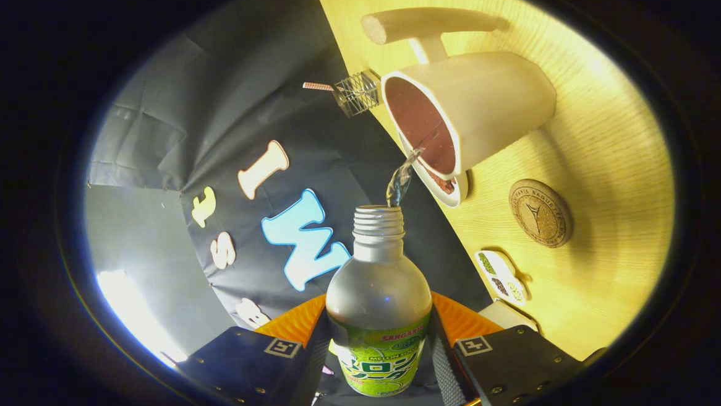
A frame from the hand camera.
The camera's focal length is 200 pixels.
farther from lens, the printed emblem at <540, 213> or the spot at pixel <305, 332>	the printed emblem at <540, 213>
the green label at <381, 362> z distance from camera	8.6 centimeters
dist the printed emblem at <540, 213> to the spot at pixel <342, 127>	68.8 centimeters
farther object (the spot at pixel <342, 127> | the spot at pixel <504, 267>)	the spot at pixel <342, 127>
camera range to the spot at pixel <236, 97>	64.7 centimeters
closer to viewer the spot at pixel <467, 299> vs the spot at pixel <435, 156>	the spot at pixel <435, 156>
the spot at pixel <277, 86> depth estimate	66.9 centimeters
